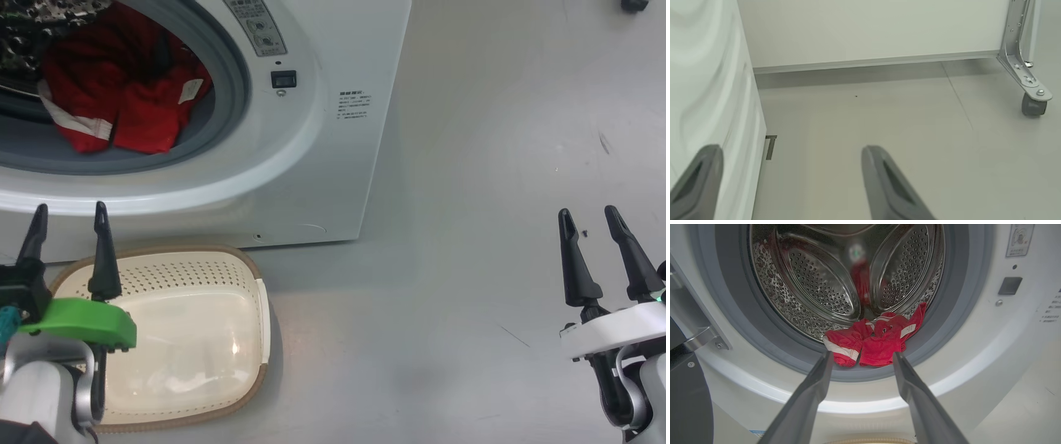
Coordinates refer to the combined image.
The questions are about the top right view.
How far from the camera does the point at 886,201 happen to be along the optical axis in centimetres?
9.1

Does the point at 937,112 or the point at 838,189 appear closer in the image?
the point at 838,189

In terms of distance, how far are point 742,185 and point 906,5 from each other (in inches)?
22.58

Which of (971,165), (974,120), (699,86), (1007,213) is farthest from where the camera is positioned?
(974,120)

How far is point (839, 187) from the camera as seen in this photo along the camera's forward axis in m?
0.71

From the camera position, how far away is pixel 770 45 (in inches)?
35.51

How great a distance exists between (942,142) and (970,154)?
64 millimetres

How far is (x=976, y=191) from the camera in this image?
0.72 m

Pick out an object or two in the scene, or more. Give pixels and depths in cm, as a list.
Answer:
- caster (1033, 105): 87.7 cm

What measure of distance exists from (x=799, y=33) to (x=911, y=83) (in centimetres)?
33.8

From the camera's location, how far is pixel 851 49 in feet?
3.07

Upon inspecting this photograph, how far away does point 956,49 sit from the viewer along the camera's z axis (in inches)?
38.51

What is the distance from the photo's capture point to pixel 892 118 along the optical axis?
909 millimetres

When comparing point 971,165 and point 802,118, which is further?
point 802,118

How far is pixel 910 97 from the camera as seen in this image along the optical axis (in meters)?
0.98

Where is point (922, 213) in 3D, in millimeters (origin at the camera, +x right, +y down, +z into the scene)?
(13, 25, 89)

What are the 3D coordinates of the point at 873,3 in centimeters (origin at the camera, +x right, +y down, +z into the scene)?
(1.0, -24.7, 88.4)

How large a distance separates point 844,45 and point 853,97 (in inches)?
5.47
